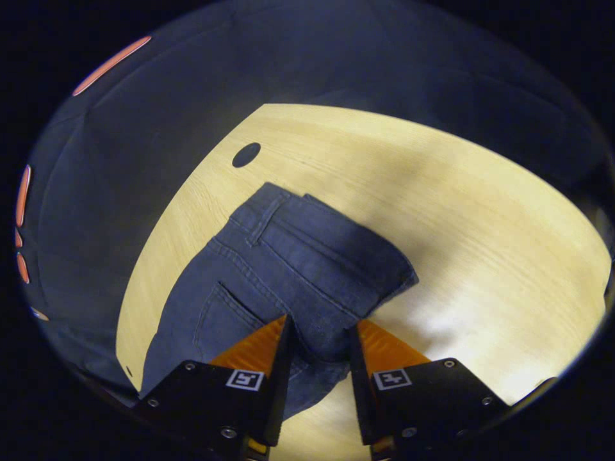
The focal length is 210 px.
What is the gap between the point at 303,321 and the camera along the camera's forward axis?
14.0 centimetres

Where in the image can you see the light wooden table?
(468, 212)

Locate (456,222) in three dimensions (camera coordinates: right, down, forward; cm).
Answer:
(11.6, -0.8, 13.0)

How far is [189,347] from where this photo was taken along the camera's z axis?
16.5 cm

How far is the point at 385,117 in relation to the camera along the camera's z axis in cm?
21.1

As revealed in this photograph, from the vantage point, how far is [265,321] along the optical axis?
0.493 ft

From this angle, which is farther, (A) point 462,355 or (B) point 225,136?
(B) point 225,136

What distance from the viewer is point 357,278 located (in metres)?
0.142

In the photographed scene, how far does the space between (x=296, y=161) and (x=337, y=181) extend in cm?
7.3

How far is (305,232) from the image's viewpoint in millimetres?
174

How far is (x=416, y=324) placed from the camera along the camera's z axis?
0.378 feet

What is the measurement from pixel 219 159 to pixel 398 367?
15.74 inches

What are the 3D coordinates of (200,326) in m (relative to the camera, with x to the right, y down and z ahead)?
(-0.112, 0.112, 0.170)

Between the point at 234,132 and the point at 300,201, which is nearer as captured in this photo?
the point at 300,201

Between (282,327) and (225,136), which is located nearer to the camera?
(282,327)

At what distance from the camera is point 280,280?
16.2 centimetres

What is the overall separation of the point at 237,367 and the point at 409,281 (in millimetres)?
125

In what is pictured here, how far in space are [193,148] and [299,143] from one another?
0.761ft
